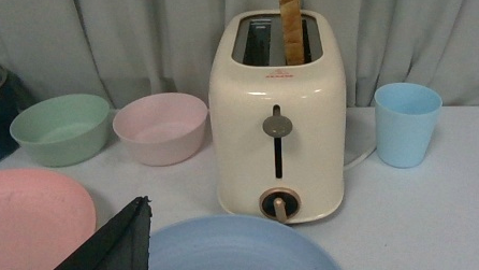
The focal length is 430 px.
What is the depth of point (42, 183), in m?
0.47
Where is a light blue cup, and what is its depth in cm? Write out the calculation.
Position in the image: (400, 143)
Edge pixels: (408, 83), (408, 167)
Apparent size = 167 − 83 = 84 px
Real size ≈ 10.1 cm
Distance = focal length × real size ÷ apparent size = 430 × 10.1 ÷ 84 = 51.7 cm
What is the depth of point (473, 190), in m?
0.47
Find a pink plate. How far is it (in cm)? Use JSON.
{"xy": [4, 226], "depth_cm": 44.1}
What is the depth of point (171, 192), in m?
0.48
